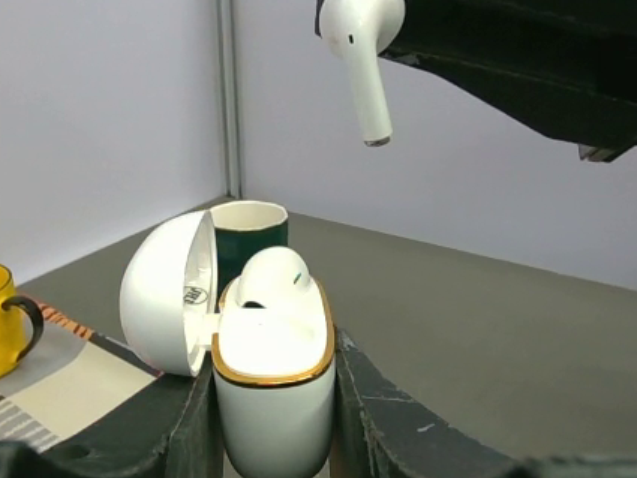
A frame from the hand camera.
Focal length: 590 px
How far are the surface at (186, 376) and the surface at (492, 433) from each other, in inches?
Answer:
16.3 inches
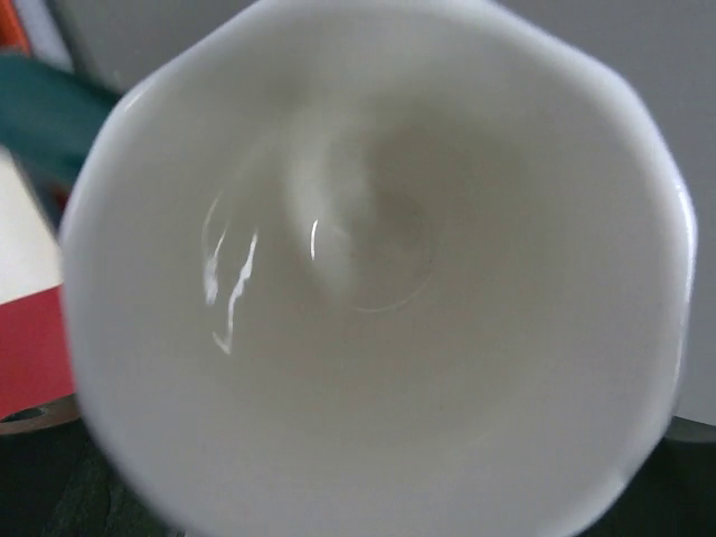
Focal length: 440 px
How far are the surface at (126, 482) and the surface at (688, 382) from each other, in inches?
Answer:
8.6 inches
